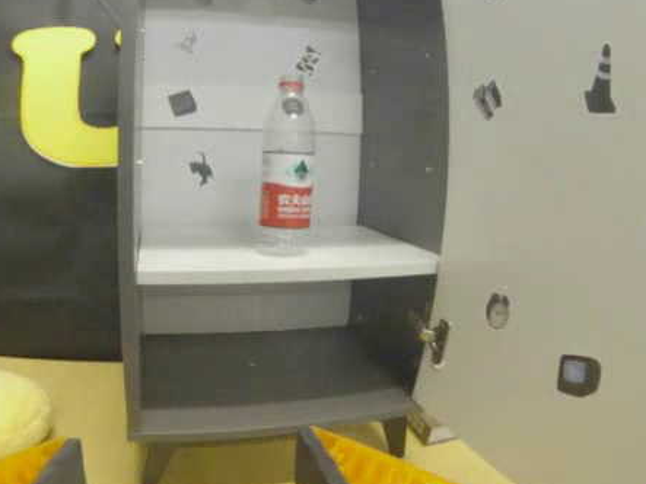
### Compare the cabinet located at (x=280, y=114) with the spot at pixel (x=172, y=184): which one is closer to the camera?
the cabinet located at (x=280, y=114)

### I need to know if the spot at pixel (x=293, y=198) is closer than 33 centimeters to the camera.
yes

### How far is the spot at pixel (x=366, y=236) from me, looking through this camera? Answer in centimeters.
22.6 centimeters

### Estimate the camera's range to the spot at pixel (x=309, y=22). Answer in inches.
9.0 inches

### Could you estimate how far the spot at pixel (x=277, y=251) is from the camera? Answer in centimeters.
17.8 centimeters

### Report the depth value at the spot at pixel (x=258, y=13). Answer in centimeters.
21.8 centimeters

